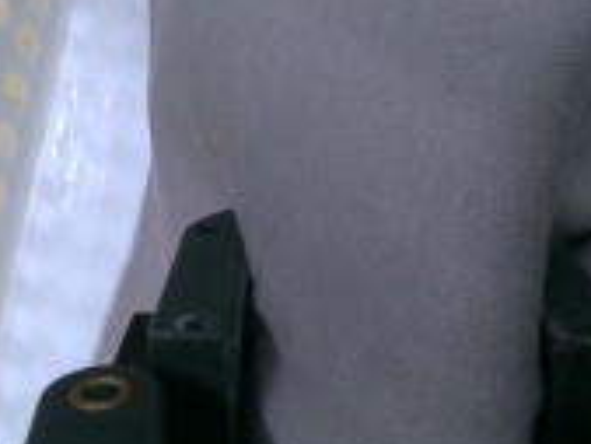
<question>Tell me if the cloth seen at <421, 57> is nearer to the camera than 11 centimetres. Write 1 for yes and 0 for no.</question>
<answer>1</answer>
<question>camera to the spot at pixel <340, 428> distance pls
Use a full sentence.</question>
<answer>The z-distance from the camera to the spot at pixel <340, 428> is 7.4 centimetres.</answer>
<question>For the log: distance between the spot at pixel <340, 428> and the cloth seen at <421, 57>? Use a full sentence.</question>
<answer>A string stretched from the spot at pixel <340, 428> to the cloth seen at <421, 57> would measure 3.9 centimetres.</answer>
